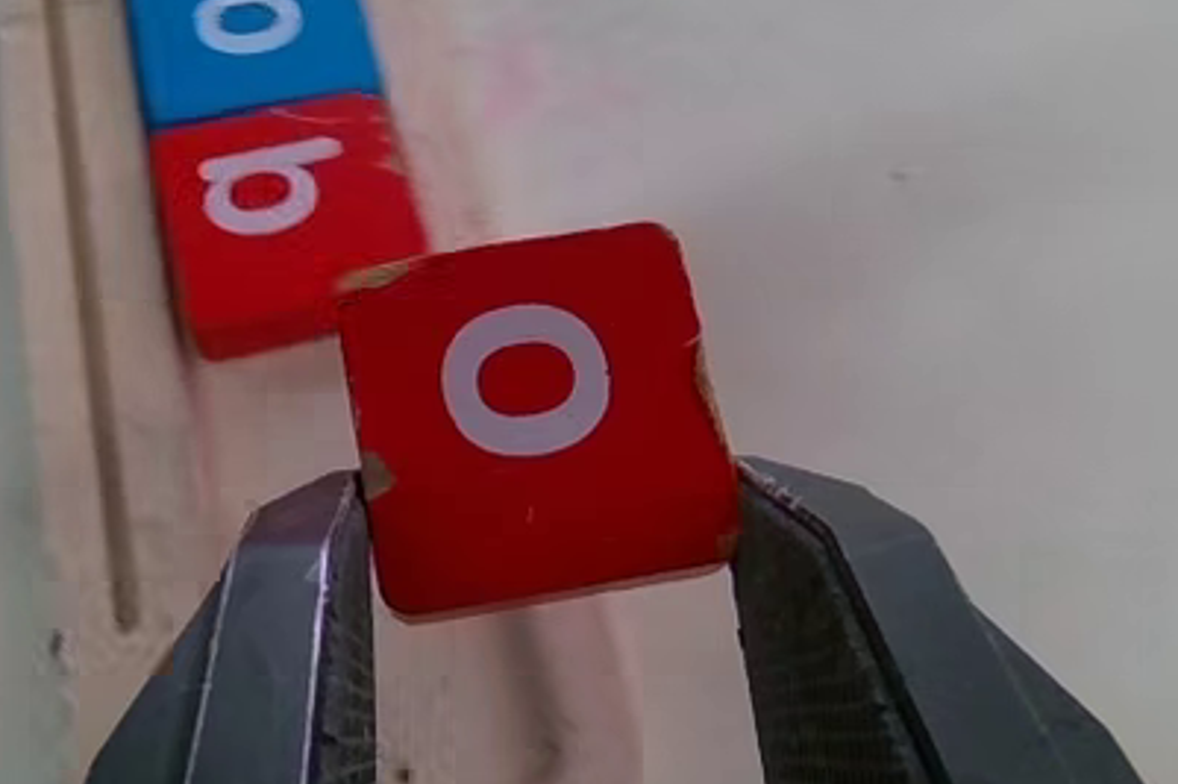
The span of the block @ 544,453 from edge to edge is 1.2 inches.
